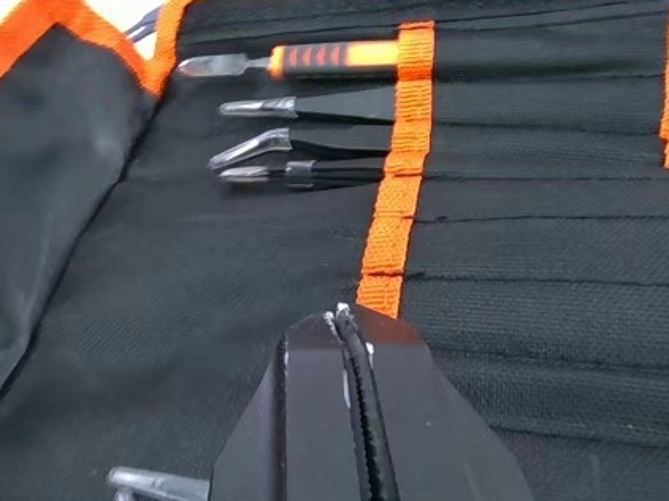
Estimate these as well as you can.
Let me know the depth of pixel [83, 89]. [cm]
20.2 centimeters.

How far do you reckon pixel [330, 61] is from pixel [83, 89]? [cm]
8.2 centimeters.

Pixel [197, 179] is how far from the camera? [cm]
18.8 centimeters.

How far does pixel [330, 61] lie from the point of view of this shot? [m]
0.195 meters.

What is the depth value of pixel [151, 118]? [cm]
21.3 centimeters.

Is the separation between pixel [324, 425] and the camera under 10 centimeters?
Yes.

